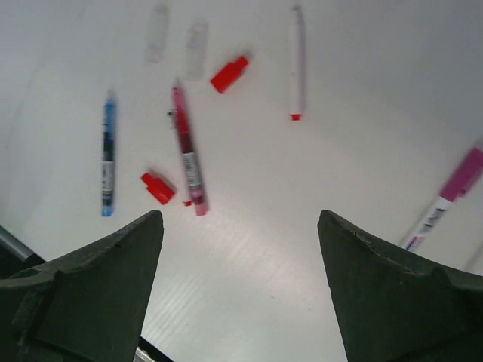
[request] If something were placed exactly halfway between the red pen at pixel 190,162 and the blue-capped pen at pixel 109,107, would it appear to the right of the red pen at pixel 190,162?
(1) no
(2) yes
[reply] 1
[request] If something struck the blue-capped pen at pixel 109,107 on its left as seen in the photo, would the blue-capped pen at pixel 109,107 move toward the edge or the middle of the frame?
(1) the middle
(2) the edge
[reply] 1
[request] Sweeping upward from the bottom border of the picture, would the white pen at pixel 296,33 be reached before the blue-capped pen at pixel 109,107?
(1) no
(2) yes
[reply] 1
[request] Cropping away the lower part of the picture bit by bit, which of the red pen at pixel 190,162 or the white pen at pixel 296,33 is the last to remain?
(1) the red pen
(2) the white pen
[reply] 2
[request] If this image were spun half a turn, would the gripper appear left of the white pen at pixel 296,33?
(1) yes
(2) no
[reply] 2
